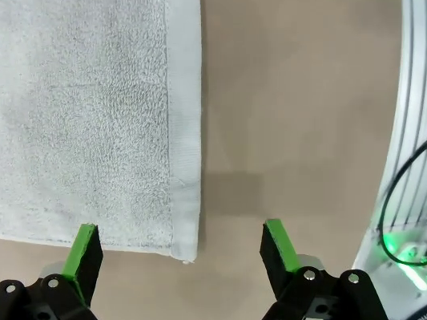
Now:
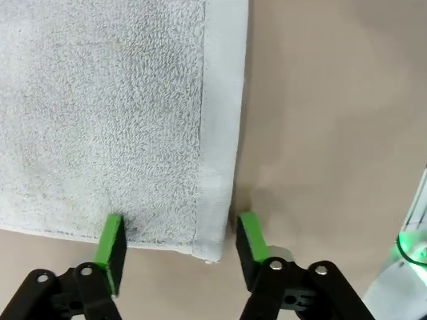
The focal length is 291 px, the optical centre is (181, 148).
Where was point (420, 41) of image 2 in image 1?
[365, 60]
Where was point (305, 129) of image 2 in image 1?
[257, 146]
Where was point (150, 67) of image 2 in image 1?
[125, 103]
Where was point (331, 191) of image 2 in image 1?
[288, 198]
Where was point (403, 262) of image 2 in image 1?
[391, 263]
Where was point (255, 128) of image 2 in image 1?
[213, 148]
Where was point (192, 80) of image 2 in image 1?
[159, 112]
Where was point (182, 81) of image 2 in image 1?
[151, 113]
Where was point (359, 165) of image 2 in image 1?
[312, 174]
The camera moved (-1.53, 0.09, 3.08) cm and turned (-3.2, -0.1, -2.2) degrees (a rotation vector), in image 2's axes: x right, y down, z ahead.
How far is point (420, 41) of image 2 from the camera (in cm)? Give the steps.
In image 1: (365, 60)
Lens distortion: too large to triangulate
Depth ~ 10.6 cm
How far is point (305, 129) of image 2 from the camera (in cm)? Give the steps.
In image 1: (257, 146)
Lens distortion: too large to triangulate
Depth ~ 12.9 cm
